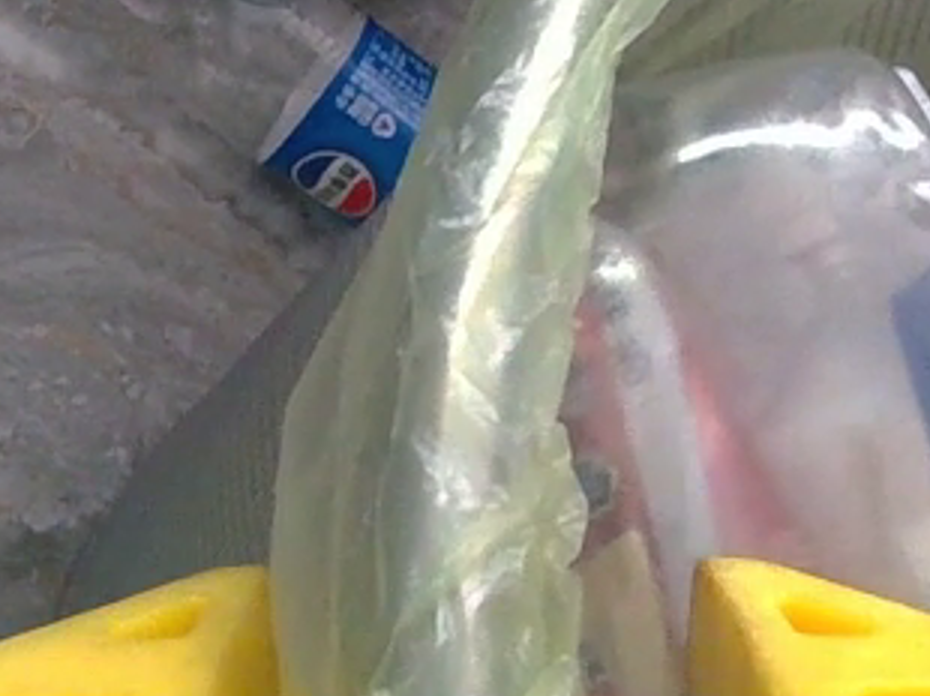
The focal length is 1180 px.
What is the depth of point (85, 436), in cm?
33.2
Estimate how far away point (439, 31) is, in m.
0.44
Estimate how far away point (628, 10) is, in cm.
9.3
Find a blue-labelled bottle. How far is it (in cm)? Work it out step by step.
Pixel: (340, 79)
Endpoints: (243, 143), (363, 9)
Size in pixels = √((363 − 243)² + (143 − 9)²) = 180 px
Real size ≈ 5.5 cm
Depth = focal length × real size / size in pixels = 1180 × 5.5 / 180 = 36.1 cm
